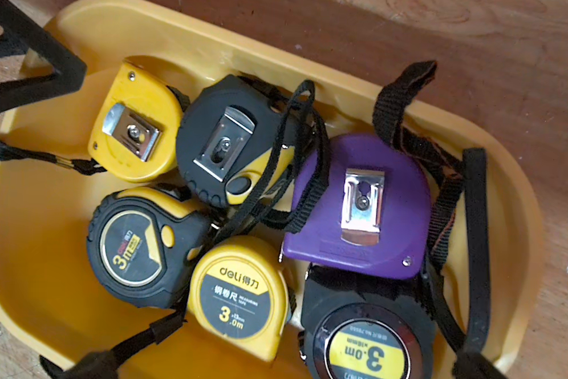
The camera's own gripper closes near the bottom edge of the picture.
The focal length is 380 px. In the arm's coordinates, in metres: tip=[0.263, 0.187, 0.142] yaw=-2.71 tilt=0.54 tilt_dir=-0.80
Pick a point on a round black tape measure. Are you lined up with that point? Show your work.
Round black tape measure: at (368, 358)
Where the gripper would land: (327, 288)
Offset right in the image ≈ 0.019 m
Offset up in the image ≈ -0.026 m
Image right, in the arm's axes = (cos(yaw), sin(yaw)) = (cos(-2.71), sin(-2.71)) = (-0.908, -0.418)
Image up, in the arm's axes = (-sin(yaw), cos(yaw)) = (0.418, -0.908)
Move = offset right · image right + offset up · image up = 0.019 · (-0.908, -0.418) + (-0.026) · (0.418, -0.908) = (-0.028, 0.016) m
Goal = tip + move = (0.263, 0.187) + (-0.028, 0.016) = (0.235, 0.203) m
Length of the move = √((-0.028)² + 0.016²) = 0.032 m
Lined up (within 0.02 m)? 0.032 ≥ 0.02, so no
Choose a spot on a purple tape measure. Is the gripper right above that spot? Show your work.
Purple tape measure: at (360, 204)
Where the gripper would land: (327, 288)
Offset right in the image ≈ 0.015 m
Offset up in the image ≈ 0.035 m
Image right, in the arm's axes = (cos(yaw), sin(yaw)) = (cos(-2.71), sin(-2.71)) = (-0.908, -0.418)
Image up, in the arm's axes = (-sin(yaw), cos(yaw)) = (0.418, -0.908)
Move = offset right · image right + offset up · image up = 0.015 · (-0.908, -0.418) + 0.035 · (0.418, -0.908) = (0.001, -0.038) m
Goal = tip + move = (0.263, 0.187) + (0.001, -0.038) = (0.264, 0.149) m
Length of the move = √(0.001² + (-0.038)²) = 0.038 m
Lined up (within 0.02 m)? 0.038 ≥ 0.02, so no
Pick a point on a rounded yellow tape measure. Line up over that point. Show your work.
Rounded yellow tape measure: at (237, 293)
Where the gripper would land: (327, 288)
Offset right in the image ≈ -0.045 m
Offset up in the image ≈ -0.007 m
Image right, in the arm's axes = (cos(yaw), sin(yaw)) = (cos(-2.71), sin(-2.71)) = (-0.908, -0.418)
Image up, in the arm's axes = (-sin(yaw), cos(yaw)) = (0.418, -0.908)
Move = offset right · image right + offset up · image up = -0.045 · (-0.908, -0.418) + (-0.007) · (0.418, -0.908) = (0.038, 0.025) m
Goal = tip + move = (0.263, 0.187) + (0.038, 0.025) = (0.301, 0.212) m
Length of the move = √(0.038² + 0.025²) = 0.045 m
Lined up already (within 0.02 m)? 0.045 ≥ 0.02, so no
